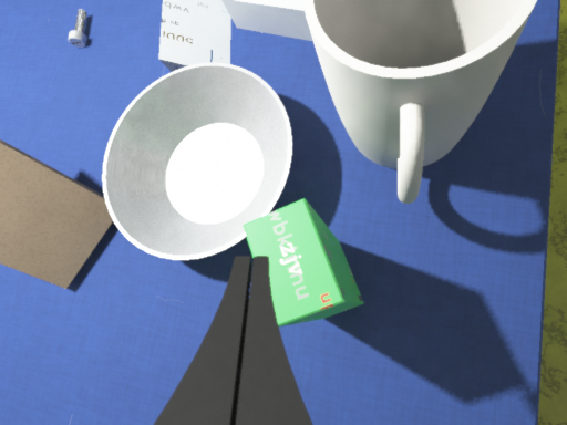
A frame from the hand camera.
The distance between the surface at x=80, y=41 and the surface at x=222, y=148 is 19.6 cm.
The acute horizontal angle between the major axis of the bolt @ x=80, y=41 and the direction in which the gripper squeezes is 87°.
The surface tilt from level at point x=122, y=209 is 57°.
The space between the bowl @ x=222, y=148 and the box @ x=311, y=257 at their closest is 2.2 cm.
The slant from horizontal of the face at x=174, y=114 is 48°.
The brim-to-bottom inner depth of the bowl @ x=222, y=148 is 3.4 cm.
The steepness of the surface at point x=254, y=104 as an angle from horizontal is 50°.
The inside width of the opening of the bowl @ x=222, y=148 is 13.7 cm.
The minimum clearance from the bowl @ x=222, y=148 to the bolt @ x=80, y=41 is 13.5 cm.
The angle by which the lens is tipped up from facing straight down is 20°.
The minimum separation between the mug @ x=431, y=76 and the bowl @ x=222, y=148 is 3.1 cm.
